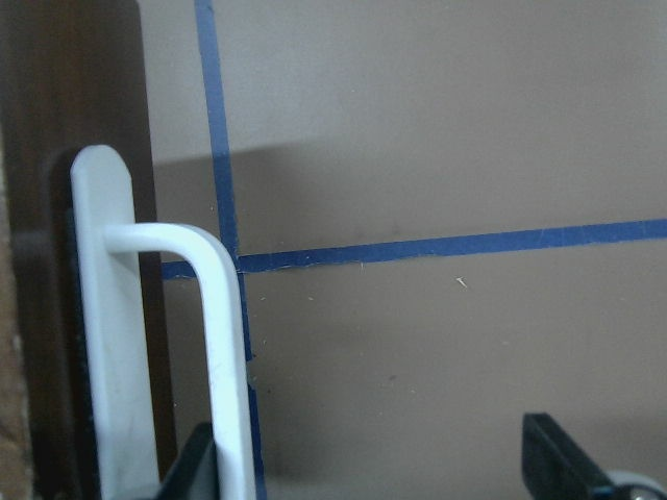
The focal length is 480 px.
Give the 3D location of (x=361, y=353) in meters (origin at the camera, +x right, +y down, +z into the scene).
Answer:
(0.012, 0.058, 0.263)

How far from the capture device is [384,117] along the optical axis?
10.01 inches

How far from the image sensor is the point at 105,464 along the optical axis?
0.124 metres

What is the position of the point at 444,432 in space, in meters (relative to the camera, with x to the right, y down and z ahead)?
(0.056, 0.100, 0.258)

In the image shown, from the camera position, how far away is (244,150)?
0.874ft

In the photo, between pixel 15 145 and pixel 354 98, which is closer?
pixel 15 145

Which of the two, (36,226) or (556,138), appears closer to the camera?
(36,226)

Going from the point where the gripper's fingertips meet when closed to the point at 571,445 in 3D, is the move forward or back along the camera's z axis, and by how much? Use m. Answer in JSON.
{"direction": "back", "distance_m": 0.036}

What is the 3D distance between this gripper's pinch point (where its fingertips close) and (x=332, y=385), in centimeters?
10.8

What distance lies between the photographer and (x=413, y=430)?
260 millimetres

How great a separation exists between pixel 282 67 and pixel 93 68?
13.7 centimetres

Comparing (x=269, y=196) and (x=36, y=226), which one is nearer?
(x=36, y=226)

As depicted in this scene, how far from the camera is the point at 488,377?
0.253m

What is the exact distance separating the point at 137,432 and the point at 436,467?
17.9cm

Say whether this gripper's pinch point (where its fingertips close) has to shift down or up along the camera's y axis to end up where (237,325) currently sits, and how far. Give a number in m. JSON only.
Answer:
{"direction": "up", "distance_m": 0.039}

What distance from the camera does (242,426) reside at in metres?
0.128

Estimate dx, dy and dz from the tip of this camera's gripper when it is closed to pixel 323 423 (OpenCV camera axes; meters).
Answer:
(-0.020, 0.038, 0.108)

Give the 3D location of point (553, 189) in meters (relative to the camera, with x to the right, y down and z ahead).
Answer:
(0.109, -0.029, 0.244)

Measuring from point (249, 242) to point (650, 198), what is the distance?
20.8cm

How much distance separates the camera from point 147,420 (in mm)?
139

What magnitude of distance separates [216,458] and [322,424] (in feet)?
0.478

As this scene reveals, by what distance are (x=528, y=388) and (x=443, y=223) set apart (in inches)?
3.81

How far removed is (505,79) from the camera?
245 millimetres

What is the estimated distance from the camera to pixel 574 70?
24.0cm

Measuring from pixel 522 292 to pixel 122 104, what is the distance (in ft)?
0.662

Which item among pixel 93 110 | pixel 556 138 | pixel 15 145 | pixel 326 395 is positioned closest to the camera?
pixel 15 145

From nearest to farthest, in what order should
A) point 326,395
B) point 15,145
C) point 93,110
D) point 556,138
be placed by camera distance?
point 15,145 → point 93,110 → point 556,138 → point 326,395
